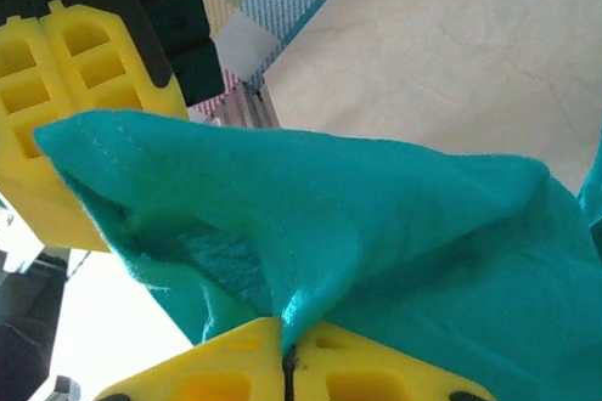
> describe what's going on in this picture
yellow gripper jaws at the bottom of the view are pinching a piece of teal fabric, which is folded and spreads off to the right. another yellow and black gripper part is at the upper left, near some striped material. there's a pale beige surface behind the cloth, and a bright, washed-out patch at the lower left.
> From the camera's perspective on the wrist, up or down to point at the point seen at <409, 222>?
up
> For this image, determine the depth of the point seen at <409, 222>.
0.093 m
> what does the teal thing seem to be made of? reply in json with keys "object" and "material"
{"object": "teal cloth", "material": "fabric"}
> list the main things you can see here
teal cloth, yellow gripper jaws, another yellow and black gripper, pale surface, striped fabric
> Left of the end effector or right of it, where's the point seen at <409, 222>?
right
